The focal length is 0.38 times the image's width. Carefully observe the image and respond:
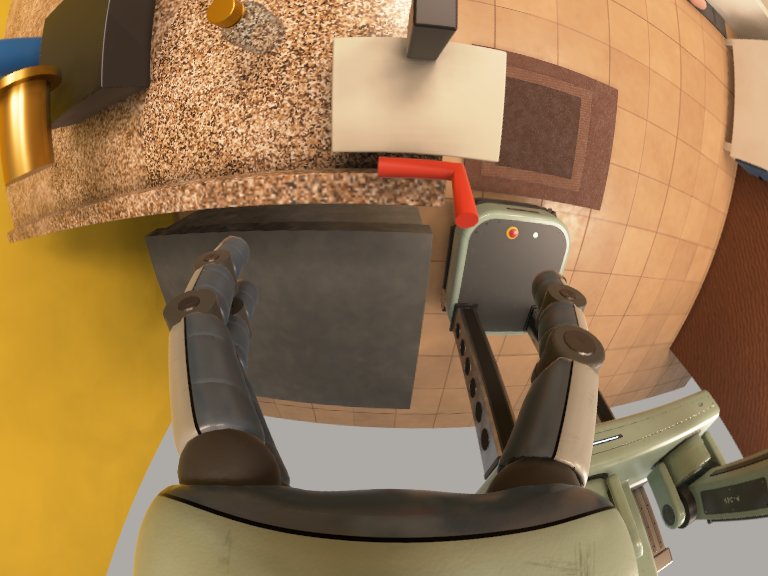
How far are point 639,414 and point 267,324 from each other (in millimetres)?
866

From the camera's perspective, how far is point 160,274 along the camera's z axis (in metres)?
0.639

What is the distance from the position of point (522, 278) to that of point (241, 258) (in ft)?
3.726

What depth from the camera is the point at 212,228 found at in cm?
60.1

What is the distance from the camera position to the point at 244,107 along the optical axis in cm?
23.4

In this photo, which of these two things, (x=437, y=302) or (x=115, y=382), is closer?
(x=115, y=382)

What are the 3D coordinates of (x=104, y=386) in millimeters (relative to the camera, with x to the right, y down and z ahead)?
(-1129, 398, 733)

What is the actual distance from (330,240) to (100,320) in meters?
1.046

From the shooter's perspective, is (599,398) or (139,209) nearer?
(139,209)

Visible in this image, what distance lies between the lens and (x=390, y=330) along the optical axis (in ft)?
2.308

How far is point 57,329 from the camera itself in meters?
0.527

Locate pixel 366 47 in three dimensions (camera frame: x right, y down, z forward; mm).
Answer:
(-14, -186, 171)

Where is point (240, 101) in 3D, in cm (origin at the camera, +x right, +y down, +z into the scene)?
(-14.8, -19.2, 23.0)

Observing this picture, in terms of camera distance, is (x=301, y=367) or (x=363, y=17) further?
(x=301, y=367)

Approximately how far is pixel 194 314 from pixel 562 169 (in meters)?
1.396

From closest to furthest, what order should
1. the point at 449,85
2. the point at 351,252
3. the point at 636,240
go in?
the point at 449,85 < the point at 351,252 < the point at 636,240

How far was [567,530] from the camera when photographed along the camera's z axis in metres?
0.023

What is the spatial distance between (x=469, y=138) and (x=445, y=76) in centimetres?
5.5

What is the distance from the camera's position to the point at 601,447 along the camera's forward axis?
31.5 centimetres

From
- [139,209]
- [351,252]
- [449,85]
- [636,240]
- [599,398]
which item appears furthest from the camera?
[636,240]

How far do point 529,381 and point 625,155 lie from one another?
153.6 centimetres

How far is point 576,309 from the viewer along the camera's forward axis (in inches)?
3.64

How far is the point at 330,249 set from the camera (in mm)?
598
